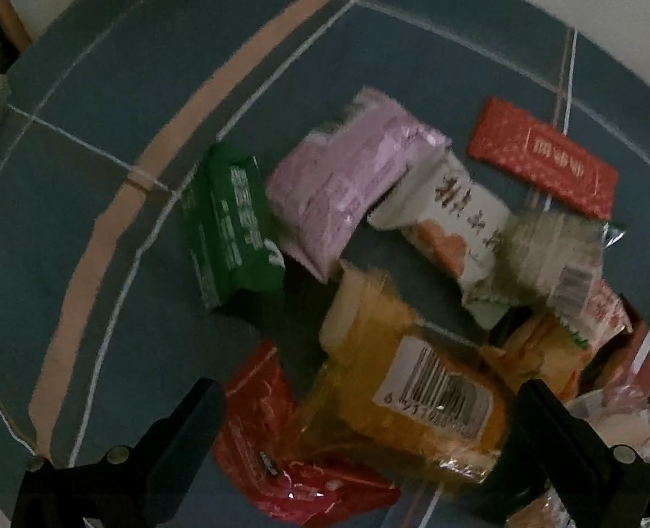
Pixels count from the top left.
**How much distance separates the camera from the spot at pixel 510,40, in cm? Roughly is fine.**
22

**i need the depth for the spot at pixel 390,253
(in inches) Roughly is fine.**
7

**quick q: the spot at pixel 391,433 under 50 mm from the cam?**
Nope.

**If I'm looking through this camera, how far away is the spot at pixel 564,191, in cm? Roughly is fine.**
17

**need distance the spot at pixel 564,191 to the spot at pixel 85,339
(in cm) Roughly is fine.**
30

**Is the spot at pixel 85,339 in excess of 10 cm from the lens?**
Yep.

